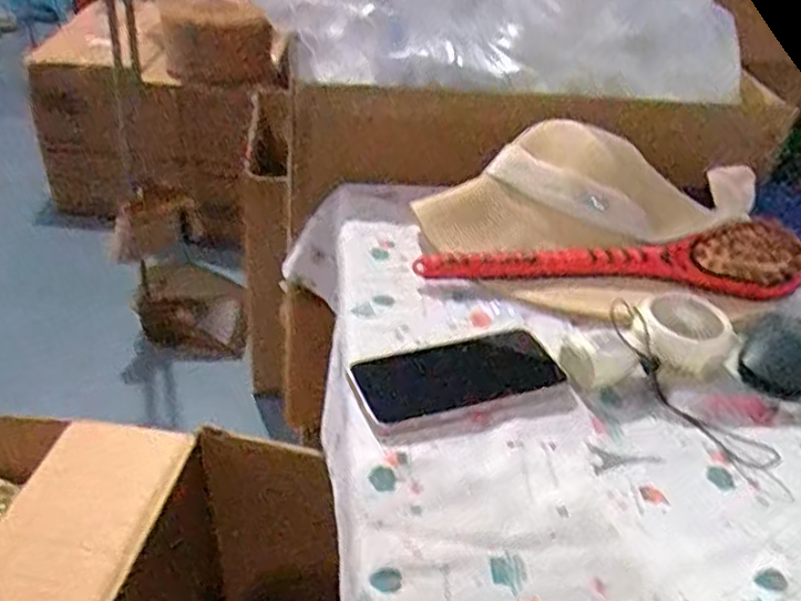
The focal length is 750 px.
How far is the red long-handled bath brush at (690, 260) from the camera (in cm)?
65.0
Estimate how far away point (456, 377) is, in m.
0.549
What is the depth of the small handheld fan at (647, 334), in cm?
56.3
